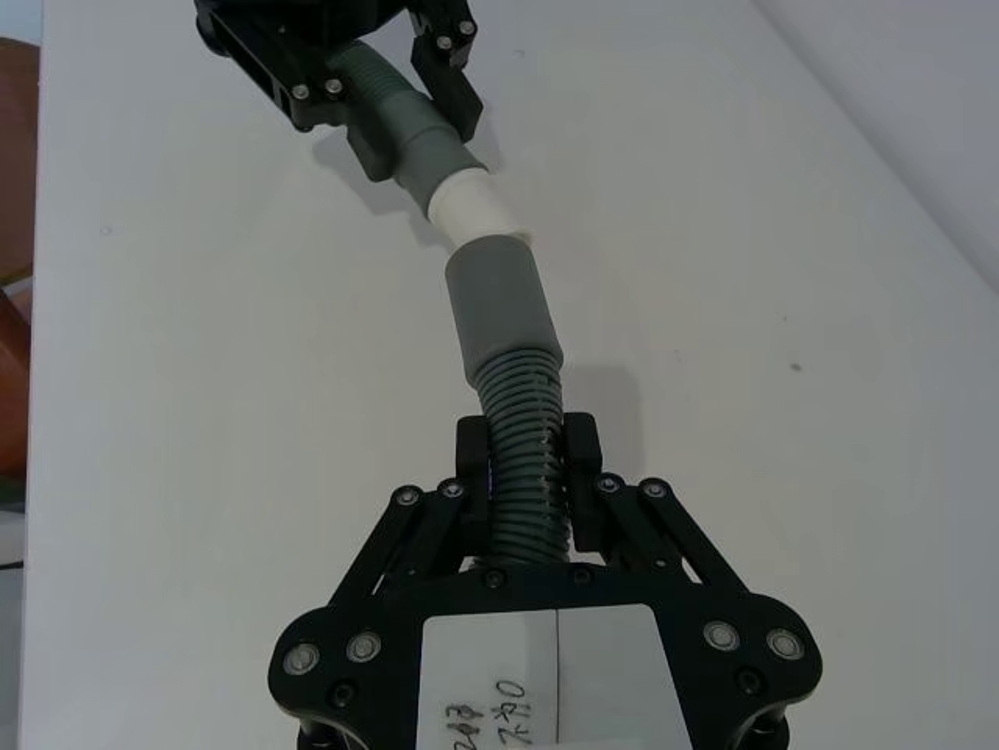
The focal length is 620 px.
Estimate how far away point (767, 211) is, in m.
0.35
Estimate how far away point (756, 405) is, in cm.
29.5
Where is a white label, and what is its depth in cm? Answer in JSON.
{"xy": [556, 685], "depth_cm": 10.0}
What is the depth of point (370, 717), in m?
0.10
